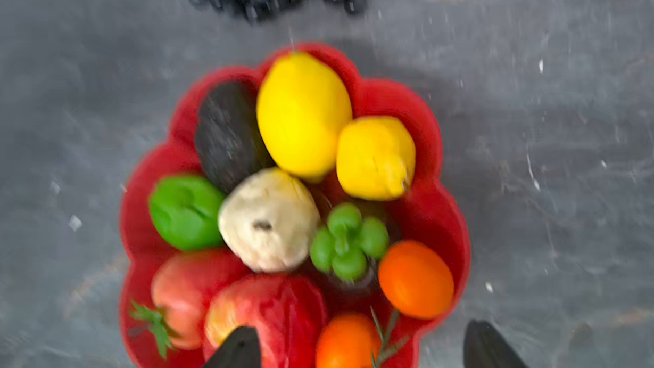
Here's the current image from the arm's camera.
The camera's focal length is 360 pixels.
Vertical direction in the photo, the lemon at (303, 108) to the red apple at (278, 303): down.
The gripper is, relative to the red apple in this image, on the right.
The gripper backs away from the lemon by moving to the right.
